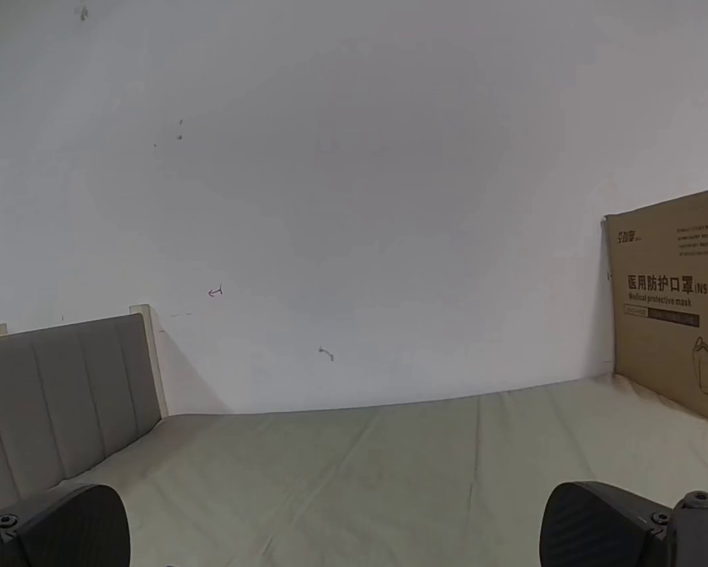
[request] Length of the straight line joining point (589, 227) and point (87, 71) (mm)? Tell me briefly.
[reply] In the real scene, point (589, 227) and point (87, 71) are separated by 2018 millimeters, point to point.
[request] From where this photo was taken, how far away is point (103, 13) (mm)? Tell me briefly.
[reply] From the viewpoint of this photo, point (103, 13) is 1184 millimeters away.
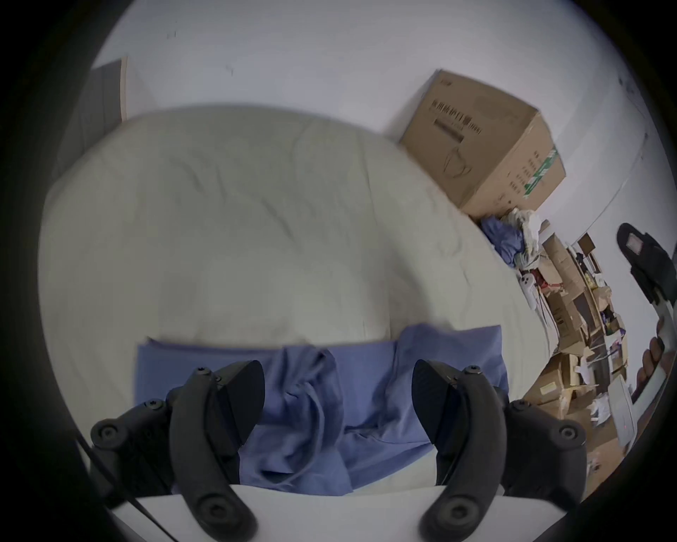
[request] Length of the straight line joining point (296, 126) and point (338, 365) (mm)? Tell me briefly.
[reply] In the real scene, point (296, 126) and point (338, 365) are separated by 711 millimeters, point to point.
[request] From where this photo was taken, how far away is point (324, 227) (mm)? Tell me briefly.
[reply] From the viewpoint of this photo, point (324, 227) is 315 millimeters away.
